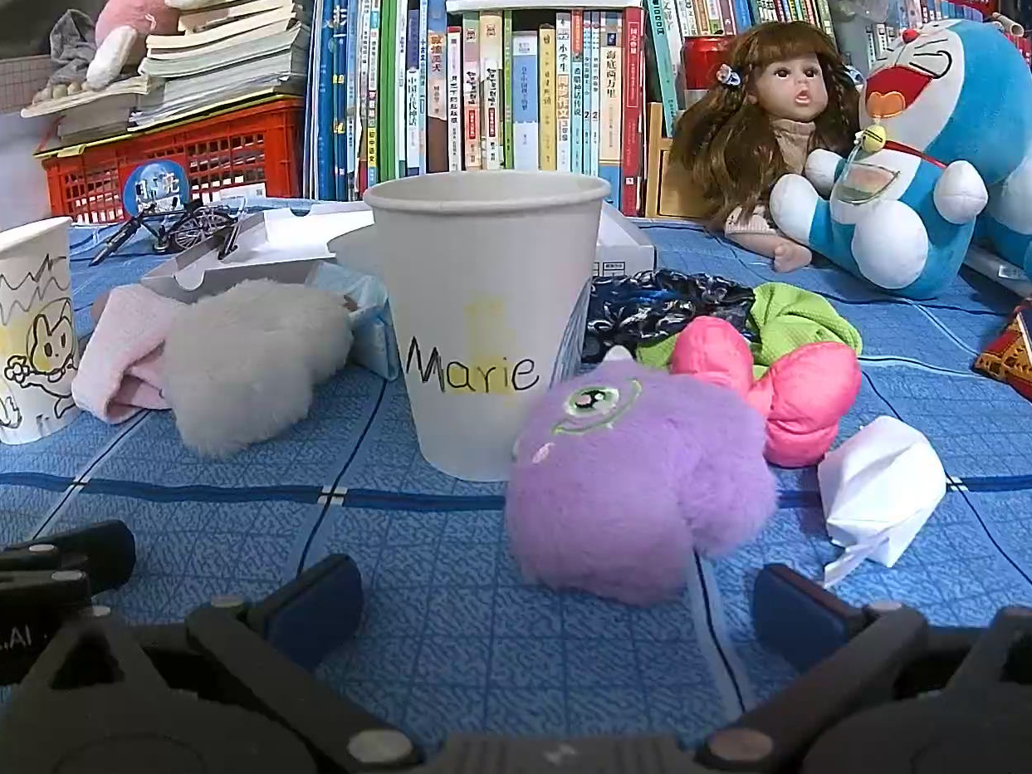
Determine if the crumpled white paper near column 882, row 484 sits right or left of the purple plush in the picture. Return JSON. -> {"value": "right"}
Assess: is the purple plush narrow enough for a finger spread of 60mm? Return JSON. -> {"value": false}
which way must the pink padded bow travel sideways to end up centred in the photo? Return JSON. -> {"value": "left"}
